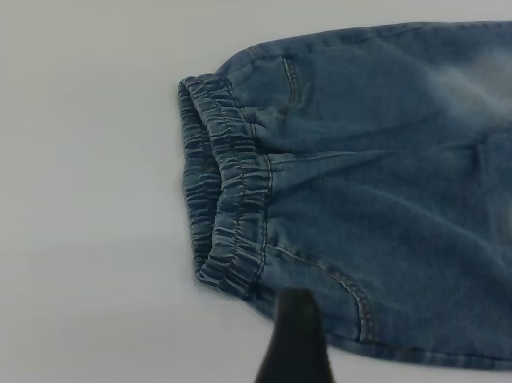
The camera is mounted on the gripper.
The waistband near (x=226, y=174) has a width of 7.5 cm.
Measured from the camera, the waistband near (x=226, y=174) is 51.5 cm away.
